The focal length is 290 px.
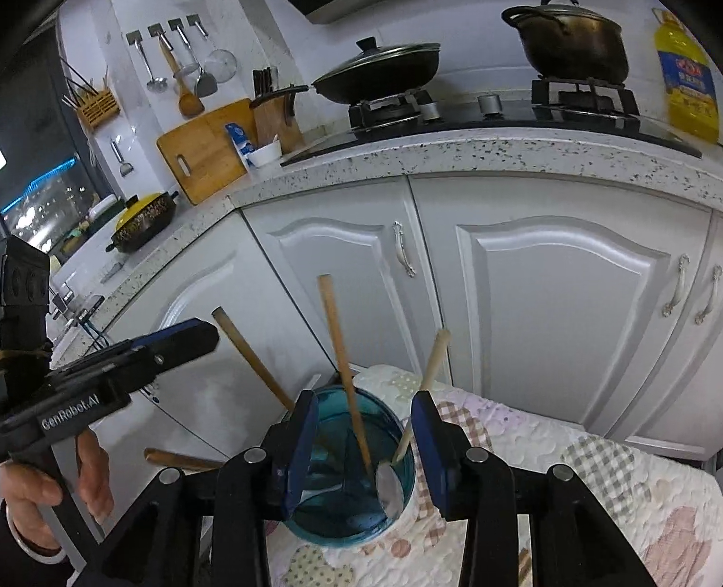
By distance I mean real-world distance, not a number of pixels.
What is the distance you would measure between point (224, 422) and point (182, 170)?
759 millimetres

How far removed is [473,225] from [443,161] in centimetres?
10.7

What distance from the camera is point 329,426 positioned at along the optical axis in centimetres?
23.4

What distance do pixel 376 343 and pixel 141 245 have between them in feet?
2.556

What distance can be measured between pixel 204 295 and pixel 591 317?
29.93 inches

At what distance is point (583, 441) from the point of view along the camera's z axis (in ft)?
0.711

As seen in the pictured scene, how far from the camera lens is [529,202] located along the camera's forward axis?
1.025 ft

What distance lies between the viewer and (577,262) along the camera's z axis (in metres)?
0.318

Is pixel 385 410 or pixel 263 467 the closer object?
pixel 263 467

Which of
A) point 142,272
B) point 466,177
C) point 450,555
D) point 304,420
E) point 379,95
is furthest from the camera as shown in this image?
point 379,95

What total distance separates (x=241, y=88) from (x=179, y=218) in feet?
1.901

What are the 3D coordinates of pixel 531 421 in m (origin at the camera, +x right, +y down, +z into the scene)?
(0.191, 0.137, 0.265)

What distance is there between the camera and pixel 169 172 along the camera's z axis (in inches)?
33.26

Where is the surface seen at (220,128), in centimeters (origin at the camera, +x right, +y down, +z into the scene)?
(-46.7, -57.3, 79.4)

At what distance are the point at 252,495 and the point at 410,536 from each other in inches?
9.98

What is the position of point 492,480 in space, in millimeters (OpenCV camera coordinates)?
(35, 48, 60)

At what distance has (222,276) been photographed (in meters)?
0.641

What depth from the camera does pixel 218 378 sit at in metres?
0.649

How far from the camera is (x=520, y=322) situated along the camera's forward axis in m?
0.443

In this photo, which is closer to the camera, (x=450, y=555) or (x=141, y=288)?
(x=450, y=555)

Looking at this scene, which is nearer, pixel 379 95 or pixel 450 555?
pixel 450 555

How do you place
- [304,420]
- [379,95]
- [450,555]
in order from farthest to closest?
[379,95] > [450,555] > [304,420]

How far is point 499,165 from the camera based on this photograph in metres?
0.285
